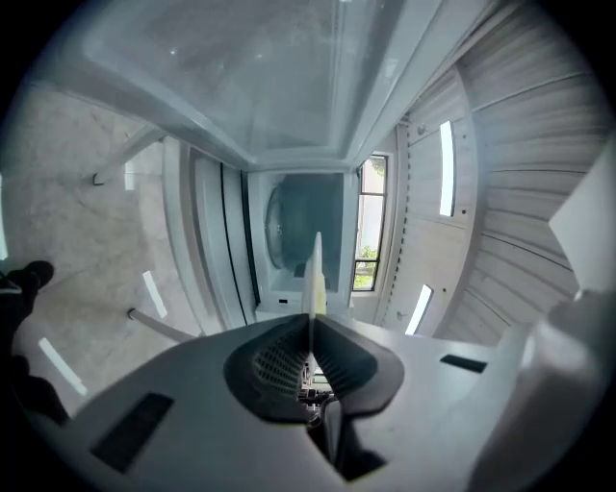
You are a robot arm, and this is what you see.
(1) How far apart, point to point, are the surface at 399,187 and the surface at 345,175? Answer in centimetres.
Solution: 307
(2) If I drew a straight line from the surface at 424,136 to the surface at 391,302, how long would it be? Answer in centimetres.
Solution: 356
(3) Can you tell how far the surface at 444,226 is from the camera? Answer in centimetres.
Solution: 164
(4) At what distance from the camera does the surface at 344,189 appear? Answer in centimetres.
Solution: 26
